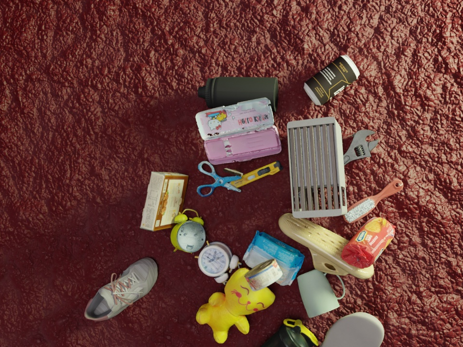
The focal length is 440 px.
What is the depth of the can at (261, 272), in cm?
106.7
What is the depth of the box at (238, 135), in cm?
113.3
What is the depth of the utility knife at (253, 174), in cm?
117.1
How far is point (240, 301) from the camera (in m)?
1.095
